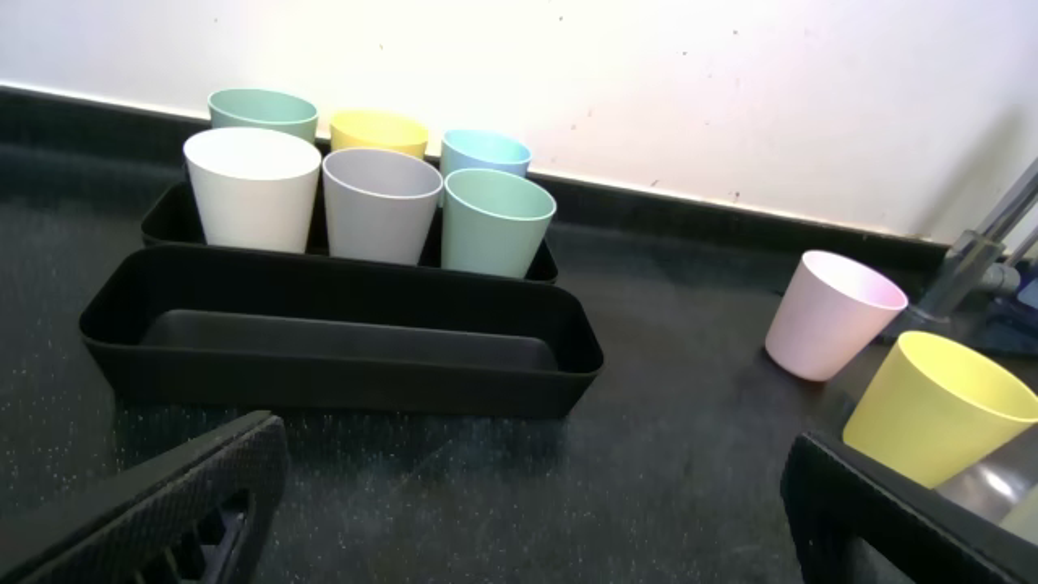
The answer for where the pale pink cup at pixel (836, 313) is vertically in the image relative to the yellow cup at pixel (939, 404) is up.
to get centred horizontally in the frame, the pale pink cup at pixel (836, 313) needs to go left.
